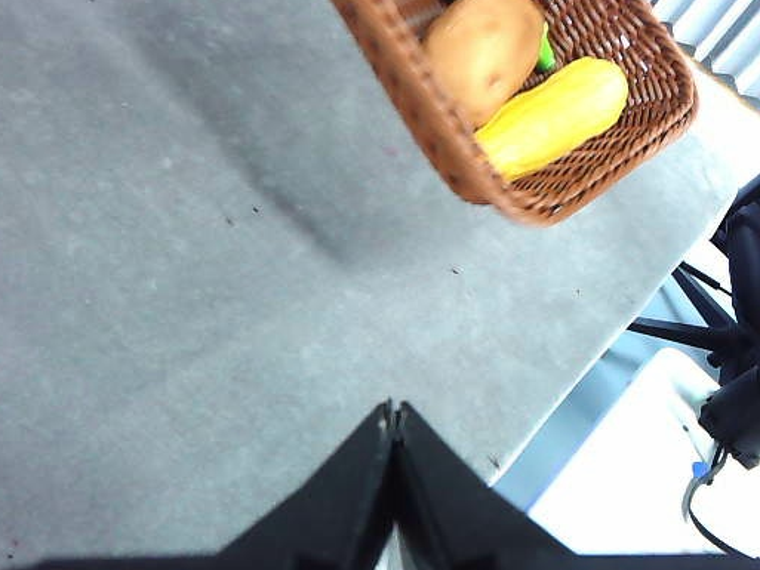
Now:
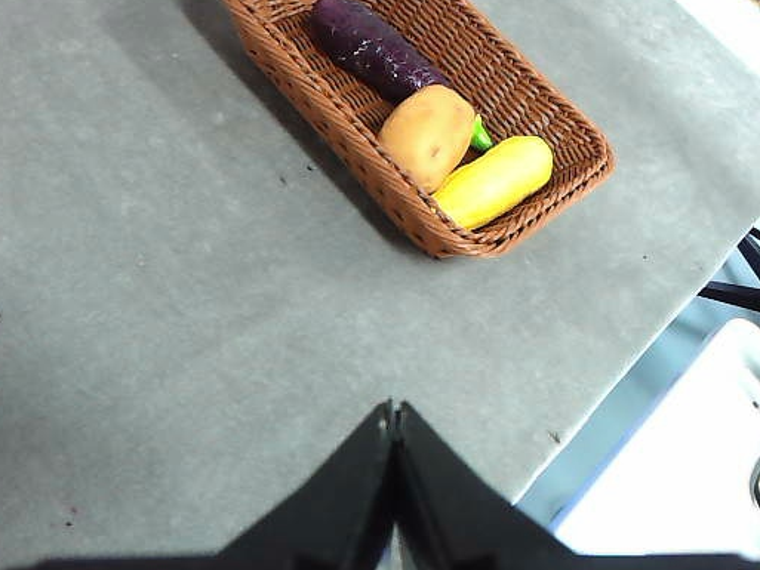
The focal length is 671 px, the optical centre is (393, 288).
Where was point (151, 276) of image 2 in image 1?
[97, 313]
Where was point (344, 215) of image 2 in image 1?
[289, 254]
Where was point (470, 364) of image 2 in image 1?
[412, 394]
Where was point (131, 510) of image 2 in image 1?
[72, 542]
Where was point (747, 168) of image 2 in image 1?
[673, 208]
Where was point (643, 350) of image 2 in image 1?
[579, 377]
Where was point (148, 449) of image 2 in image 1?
[91, 482]
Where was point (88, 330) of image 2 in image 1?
[32, 367]
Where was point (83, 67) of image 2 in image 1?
[33, 115]
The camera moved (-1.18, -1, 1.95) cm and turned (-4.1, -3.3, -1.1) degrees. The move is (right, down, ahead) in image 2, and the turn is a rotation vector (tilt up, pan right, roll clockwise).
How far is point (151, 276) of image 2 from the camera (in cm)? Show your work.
Same point in image 1: (97, 313)
Lens distortion: small
With the camera's turn undone = (97, 313) rotated by (4.1, 3.3, 1.1) degrees = (142, 260)
Disparity in y = 260 - 276 = -16 px
Pixels from centre = 260 - 288 = -28 px
Depth = (focal length · move down - pixels from centre · move ahead) / disparity = (671 · (-1) - (-28) · 1.95) / (-16) = (-671 - (-54.6)) / (-16) = -616.4 / (-16) = 38.5 cm
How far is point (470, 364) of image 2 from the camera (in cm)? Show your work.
Same point in image 1: (412, 394)
Lens distortion: small
With the camera's turn undone = (412, 394) rotated by (4.1, 3.3, 1.1) degrees = (449, 346)
Disparity in x = 449 - 470 = -21 px
Pixels from centre = 449 - 393 = 56 px
Depth = (focal length · move right - pixels from centre · move ahead) / disparity = (671 · (-1.18) - 56 · 1.95) / (-21) = (-791.78 - 109.2) / (-21) = -900.98 / (-21) = 42.9 cm
